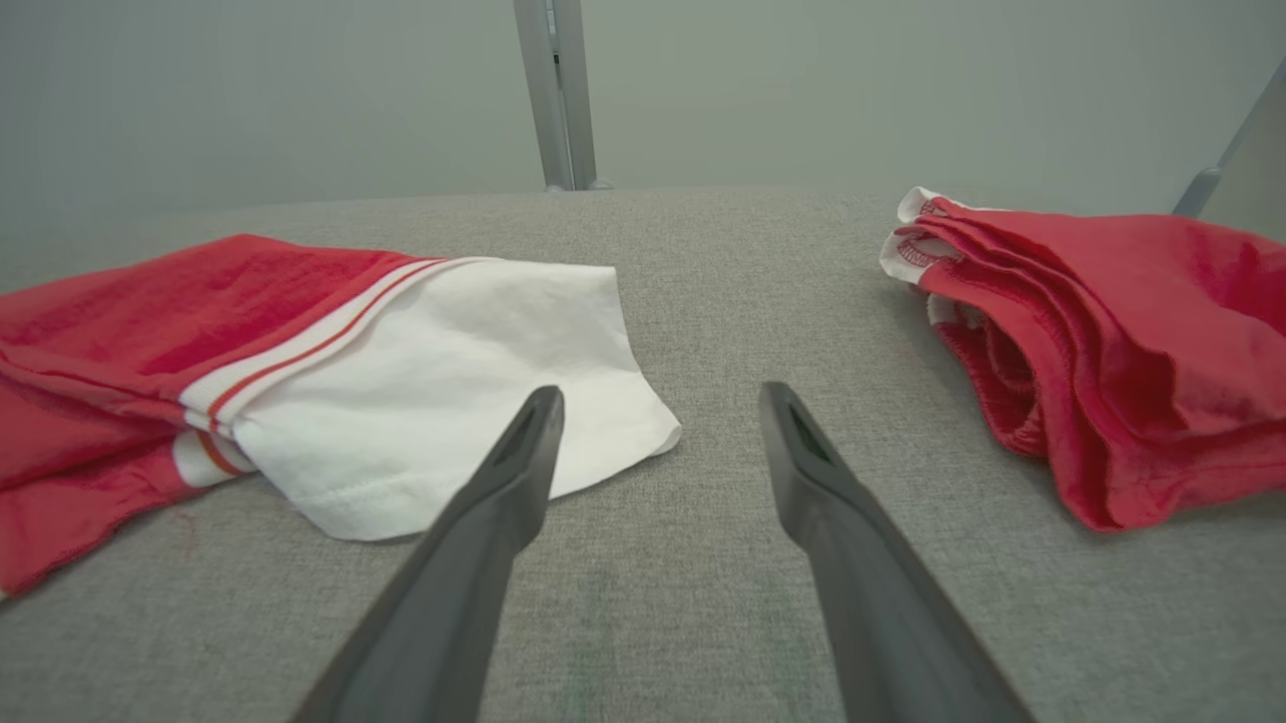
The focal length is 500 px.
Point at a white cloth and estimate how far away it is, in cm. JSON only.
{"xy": [368, 435], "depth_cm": 15.5}
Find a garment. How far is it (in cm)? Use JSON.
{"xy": [333, 368], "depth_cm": 15.6}
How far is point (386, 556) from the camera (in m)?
0.15
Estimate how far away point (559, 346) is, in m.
0.18
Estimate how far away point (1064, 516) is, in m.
0.15
